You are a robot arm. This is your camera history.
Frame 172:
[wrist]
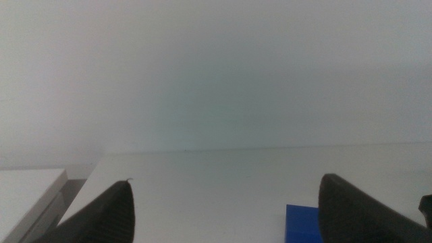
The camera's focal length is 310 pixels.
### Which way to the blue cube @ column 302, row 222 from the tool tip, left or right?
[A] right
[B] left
A

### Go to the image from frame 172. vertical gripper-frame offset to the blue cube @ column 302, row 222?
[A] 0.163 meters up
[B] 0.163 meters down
B

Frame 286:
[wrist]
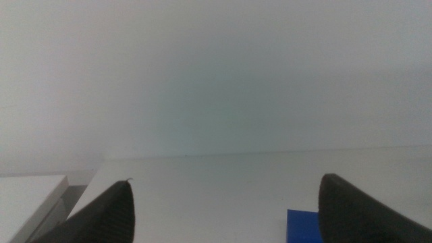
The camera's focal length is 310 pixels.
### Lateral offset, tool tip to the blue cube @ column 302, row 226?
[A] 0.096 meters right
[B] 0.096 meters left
A

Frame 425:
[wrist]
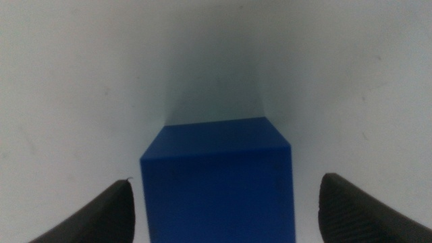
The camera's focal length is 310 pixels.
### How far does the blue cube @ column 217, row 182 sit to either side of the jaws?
0.003 meters left

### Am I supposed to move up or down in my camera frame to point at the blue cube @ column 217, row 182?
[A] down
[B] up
B

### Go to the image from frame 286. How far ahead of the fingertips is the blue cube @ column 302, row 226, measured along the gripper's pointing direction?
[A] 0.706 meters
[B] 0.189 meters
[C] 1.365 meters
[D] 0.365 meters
B

